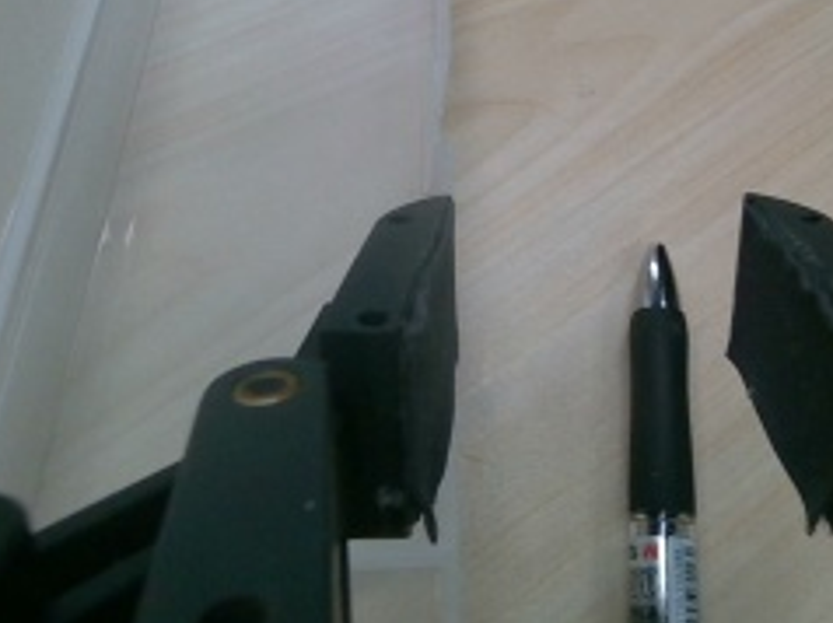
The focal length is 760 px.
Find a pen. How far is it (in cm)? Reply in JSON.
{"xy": [663, 470], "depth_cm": 13.5}
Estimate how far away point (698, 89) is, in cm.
19.5
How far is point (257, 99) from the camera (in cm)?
17.3
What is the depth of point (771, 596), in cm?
13.6
